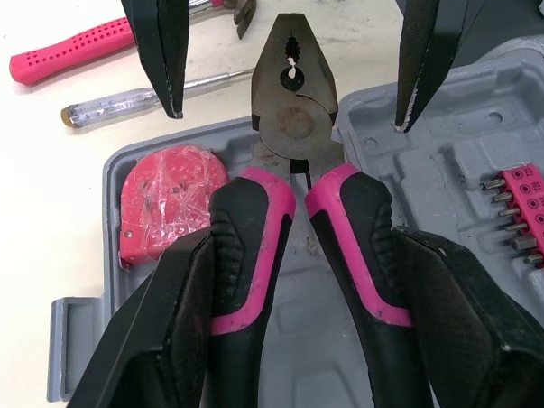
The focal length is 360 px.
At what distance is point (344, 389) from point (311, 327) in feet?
0.094

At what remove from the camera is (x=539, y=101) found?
0.587ft

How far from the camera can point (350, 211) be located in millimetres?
85

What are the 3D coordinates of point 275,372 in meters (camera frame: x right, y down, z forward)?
(0.002, 0.075, 0.156)

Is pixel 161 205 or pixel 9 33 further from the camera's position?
pixel 9 33

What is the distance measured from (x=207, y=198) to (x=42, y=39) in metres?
0.203

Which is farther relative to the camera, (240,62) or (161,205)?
(240,62)

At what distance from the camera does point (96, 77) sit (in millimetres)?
242

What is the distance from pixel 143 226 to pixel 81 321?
5.0 centimetres

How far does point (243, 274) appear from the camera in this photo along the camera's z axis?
8.1 cm

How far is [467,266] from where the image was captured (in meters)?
0.070

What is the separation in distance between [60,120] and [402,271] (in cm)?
23.6

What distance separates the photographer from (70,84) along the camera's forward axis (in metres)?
0.242

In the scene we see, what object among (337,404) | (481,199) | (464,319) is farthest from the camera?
(481,199)

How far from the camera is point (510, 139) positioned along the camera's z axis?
17.4cm

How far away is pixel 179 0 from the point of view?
0.347 feet

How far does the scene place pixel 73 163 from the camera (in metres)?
0.216

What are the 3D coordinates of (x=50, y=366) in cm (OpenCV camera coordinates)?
(-8.8, 6.5, 14.1)

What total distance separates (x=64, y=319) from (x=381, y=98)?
7.13 inches

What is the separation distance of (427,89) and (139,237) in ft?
0.462

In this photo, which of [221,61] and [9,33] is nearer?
[221,61]

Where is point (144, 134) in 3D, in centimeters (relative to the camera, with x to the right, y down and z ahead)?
(-7.9, -4.3, 22.0)

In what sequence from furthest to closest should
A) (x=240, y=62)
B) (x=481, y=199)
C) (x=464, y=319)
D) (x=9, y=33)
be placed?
1. (x=9, y=33)
2. (x=240, y=62)
3. (x=481, y=199)
4. (x=464, y=319)
